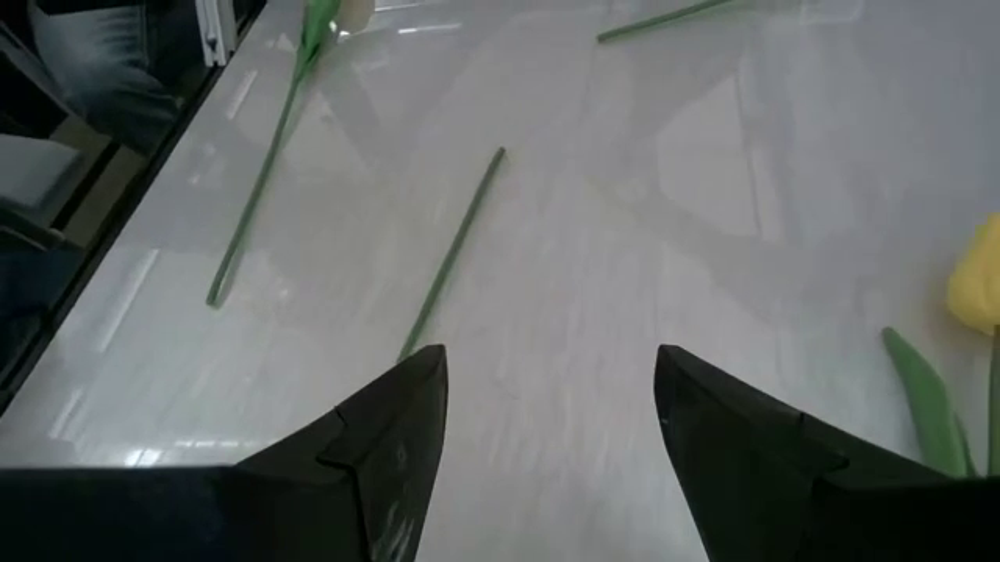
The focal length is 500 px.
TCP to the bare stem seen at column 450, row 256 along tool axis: 15.1cm.
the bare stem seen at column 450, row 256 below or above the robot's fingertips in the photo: Above.
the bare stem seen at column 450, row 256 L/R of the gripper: Left.
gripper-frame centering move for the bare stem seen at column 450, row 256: 4.0cm to the left, 2.2cm down.
